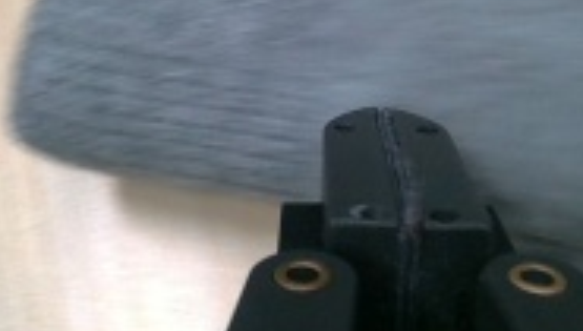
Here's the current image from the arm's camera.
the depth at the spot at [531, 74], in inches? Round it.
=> 4 in
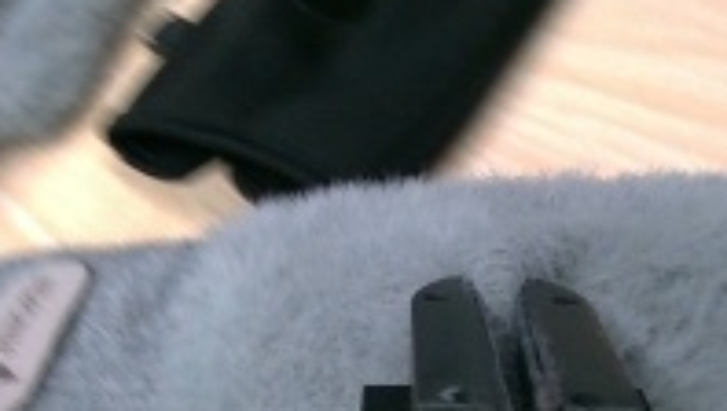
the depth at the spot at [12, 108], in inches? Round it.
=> 9 in
